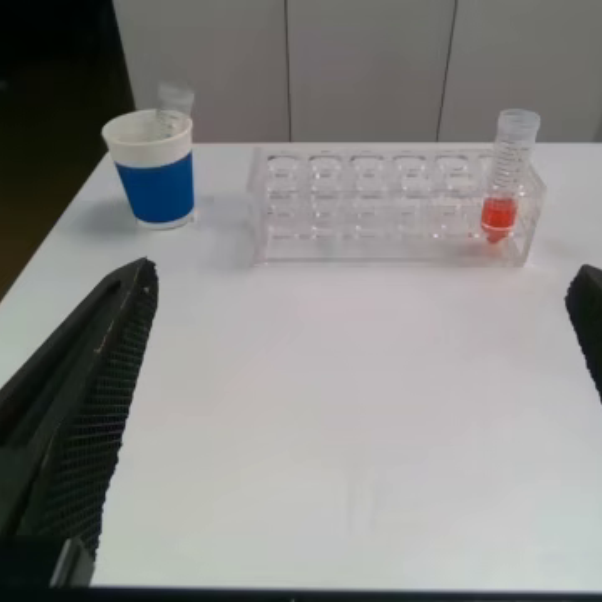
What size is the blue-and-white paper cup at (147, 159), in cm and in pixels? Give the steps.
True span ≈ 10.7 cm
Opposite edges: (146, 111), (149, 226)
Span in pixels = √((149 − 146)² + (226 − 111)²) = 115 px
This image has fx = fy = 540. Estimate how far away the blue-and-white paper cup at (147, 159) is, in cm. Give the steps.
Distance from the camera = focal length × true span / span in pixels = 540 × 10.7 / 115 = 50.2 cm
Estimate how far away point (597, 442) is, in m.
0.329
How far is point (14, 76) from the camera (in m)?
3.065
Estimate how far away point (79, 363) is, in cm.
8.8
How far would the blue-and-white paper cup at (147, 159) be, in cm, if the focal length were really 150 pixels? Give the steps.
Distance from the camera = focal length × true span / span in pixels = 150 × 10.7 / 115 = 14.0 cm
